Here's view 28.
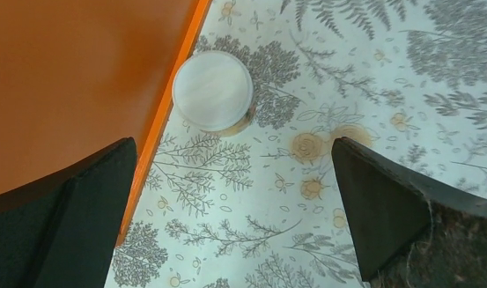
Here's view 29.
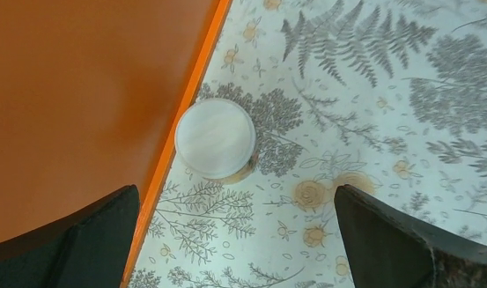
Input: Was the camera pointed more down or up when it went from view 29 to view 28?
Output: down
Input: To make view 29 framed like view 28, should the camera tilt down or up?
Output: down
